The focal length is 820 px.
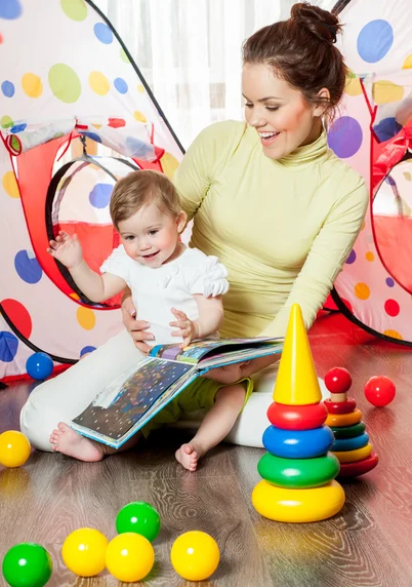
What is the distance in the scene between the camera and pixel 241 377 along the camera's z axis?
5.33ft

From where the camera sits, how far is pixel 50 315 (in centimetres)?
236

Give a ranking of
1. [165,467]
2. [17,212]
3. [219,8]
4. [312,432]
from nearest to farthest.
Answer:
[312,432]
[165,467]
[17,212]
[219,8]

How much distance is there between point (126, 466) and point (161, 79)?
195 centimetres

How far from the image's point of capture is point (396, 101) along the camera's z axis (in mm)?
2530

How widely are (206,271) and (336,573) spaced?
675 mm

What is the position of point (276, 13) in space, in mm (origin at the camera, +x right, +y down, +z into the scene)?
(270, -1075, 3177)

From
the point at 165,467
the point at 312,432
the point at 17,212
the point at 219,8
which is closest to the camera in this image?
the point at 312,432

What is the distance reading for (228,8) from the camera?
10.4 ft

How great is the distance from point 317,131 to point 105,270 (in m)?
0.52

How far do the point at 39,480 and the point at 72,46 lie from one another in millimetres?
1348

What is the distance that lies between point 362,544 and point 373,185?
1.65 metres

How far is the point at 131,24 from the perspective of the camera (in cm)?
309

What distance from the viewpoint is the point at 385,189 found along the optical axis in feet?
8.63

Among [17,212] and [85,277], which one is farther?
[17,212]

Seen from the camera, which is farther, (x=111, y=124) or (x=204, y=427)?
(x=111, y=124)

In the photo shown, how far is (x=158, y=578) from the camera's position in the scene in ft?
3.58

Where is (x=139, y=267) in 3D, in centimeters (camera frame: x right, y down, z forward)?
(-13, -5, 166)

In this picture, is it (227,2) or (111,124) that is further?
(227,2)

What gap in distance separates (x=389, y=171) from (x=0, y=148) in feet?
3.94

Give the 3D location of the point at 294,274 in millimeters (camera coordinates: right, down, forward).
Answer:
(191, -41, 1773)

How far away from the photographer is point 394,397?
2.01m

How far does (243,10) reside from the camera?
3173 mm
